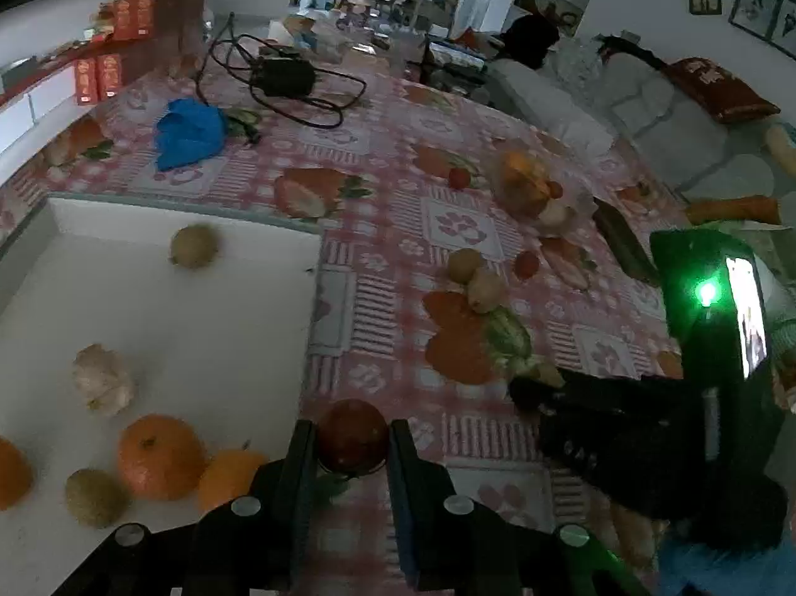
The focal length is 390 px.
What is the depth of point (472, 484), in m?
0.185
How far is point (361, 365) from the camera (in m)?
0.214
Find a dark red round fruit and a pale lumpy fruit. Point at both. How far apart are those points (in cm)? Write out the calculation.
Dark red round fruit: at (352, 435), depth ~ 10.8 cm
Pale lumpy fruit: at (102, 379), depth ~ 14.9 cm
Difference across the image ~ 11.3 cm
Depth difference = 14.9 - 10.8 = 4.1 cm
Total distance = sqrt(difference across the image**2 + depth difference**2) = sqrt(11.3**2 + 4.1**2) = 12.0 cm
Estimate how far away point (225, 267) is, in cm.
23.3
